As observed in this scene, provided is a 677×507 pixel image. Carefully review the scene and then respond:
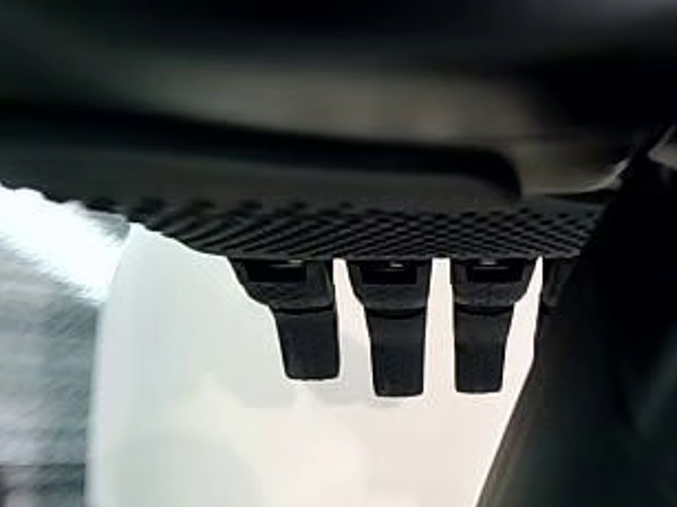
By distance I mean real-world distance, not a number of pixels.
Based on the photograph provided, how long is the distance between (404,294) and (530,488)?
0.205 feet

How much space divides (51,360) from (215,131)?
2.000 ft

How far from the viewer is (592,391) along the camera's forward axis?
62 millimetres

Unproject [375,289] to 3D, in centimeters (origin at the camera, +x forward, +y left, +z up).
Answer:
(12.4, -0.7, -0.7)

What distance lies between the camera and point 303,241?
0.09 metres

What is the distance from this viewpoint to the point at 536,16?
0.05 m

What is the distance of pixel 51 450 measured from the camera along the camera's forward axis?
1.993ft

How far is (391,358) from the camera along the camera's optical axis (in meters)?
0.16

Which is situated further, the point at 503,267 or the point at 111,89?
the point at 503,267

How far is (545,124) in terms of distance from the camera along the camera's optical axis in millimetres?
57

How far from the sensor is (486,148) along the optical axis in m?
0.06

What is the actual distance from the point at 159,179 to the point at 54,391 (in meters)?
0.60

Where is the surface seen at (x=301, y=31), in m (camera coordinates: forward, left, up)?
(0.053, 0.002, 0.016)

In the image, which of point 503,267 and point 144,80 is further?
point 503,267

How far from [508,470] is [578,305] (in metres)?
0.02

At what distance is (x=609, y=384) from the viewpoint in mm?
60

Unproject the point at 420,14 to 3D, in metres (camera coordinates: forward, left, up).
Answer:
(0.051, -0.006, 0.017)

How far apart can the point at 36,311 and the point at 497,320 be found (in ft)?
1.83

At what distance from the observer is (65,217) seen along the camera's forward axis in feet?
2.09

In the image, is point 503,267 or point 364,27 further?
point 503,267

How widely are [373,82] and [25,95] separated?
0.093 ft
